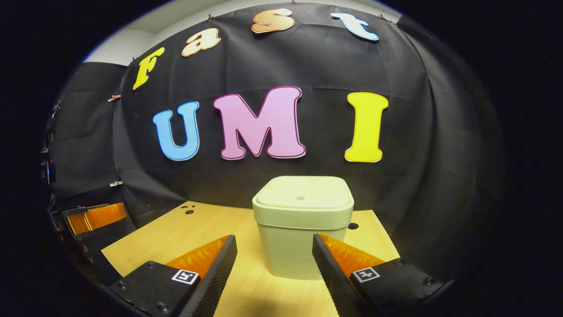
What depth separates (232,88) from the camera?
544 mm

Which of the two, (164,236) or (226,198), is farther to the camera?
(226,198)

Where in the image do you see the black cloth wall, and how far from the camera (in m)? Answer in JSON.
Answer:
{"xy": [399, 186], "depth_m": 0.540}

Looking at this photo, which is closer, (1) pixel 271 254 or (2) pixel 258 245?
(1) pixel 271 254

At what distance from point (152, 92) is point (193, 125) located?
0.407m

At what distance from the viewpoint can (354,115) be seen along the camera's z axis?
1.652 ft

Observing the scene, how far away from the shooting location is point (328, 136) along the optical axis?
546mm

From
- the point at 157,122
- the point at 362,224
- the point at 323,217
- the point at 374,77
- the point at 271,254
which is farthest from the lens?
the point at 157,122

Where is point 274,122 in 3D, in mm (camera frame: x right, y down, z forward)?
(-24, -148, 563)

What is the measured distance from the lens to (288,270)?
0.939 ft

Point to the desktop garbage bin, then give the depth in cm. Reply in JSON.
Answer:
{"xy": [302, 224], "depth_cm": 24.9}

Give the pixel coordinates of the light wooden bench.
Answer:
(248, 294)

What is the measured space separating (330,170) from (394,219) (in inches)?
18.63

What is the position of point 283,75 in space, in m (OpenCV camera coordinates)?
(0.013, -0.344, 0.504)

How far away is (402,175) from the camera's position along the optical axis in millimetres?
525

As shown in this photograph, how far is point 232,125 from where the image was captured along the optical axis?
1.941ft

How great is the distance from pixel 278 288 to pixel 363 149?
583mm

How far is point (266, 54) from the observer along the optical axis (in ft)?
1.589

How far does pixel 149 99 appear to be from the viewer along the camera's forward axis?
586 mm

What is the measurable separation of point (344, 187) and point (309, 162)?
272 millimetres
